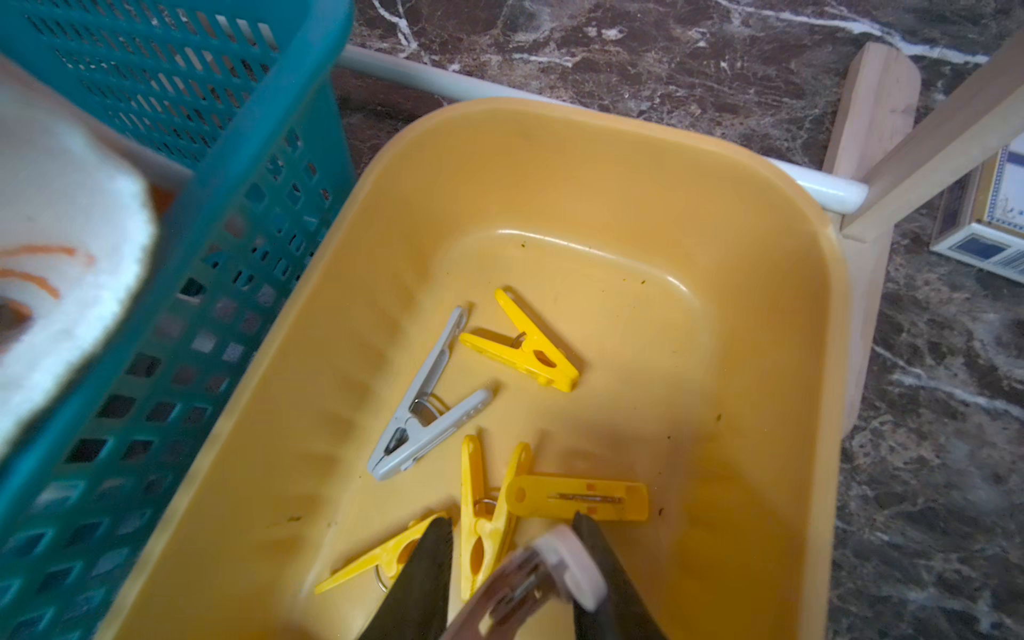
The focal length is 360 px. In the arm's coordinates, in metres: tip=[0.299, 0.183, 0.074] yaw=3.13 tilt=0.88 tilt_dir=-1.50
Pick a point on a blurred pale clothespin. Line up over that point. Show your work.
Blurred pale clothespin: pixel (565, 560)
Going straight down, the gripper lands at: (521, 522)
Error right in the picture ~ 0.014 m
Error up in the picture ~ -0.004 m
Picture right, in the arm's axes = (cos(yaw), sin(yaw)) = (cos(3.13), sin(3.13)) = (-1.000, 0.012)
Picture up, in the arm's axes = (-sin(yaw), cos(yaw)) = (-0.012, -1.000)
Move = error right * picture right + error up * picture up = 0.014 * (-1.000, 0.012) + (-0.004) * (-0.012, -1.000) = (-0.014, 0.004) m
Target = tip + move = (0.299, 0.183) + (-0.014, 0.004) = (0.285, 0.187) m
Length of the move = sqrt((-0.014)**2 + 0.004**2) = 0.015 m
Lined up already (within 0.02 m)? 0.015 < 0.02, so yes
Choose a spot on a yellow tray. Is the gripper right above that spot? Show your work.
Yellow tray: pixel (721, 222)
Going straight down, the gripper lands at: (521, 522)
Error right in the picture ~ 0.080 m
Error up in the picture ~ 0.099 m
Picture right, in the arm's axes = (cos(yaw), sin(yaw)) = (cos(3.13), sin(3.13)) = (-1.000, 0.012)
Picture up, in the arm's axes = (-sin(yaw), cos(yaw)) = (-0.012, -1.000)
Move = error right * picture right + error up * picture up = 0.080 * (-1.000, 0.012) + 0.099 * (-0.012, -1.000) = (-0.081, -0.098) m
Target = tip + move = (0.299, 0.183) + (-0.081, -0.098) = (0.218, 0.085) m
Length of the move = sqrt((-0.081)**2 + (-0.098)**2) = 0.127 m
Lined up (within 0.02 m)? 0.127 >= 0.02, so no
